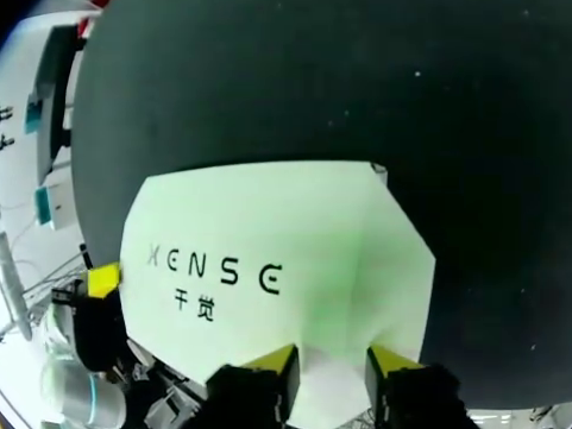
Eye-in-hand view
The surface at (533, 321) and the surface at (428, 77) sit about 0.19 metres from each other.
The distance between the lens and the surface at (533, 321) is 0.10 metres.
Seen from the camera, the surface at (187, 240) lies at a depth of 0.16 metres.
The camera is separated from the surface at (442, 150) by 0.12 metres.
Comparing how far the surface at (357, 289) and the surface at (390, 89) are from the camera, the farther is the surface at (390, 89).
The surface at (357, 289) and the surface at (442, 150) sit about 0.10 metres from each other.
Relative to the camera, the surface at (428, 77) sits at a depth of 0.12 metres.
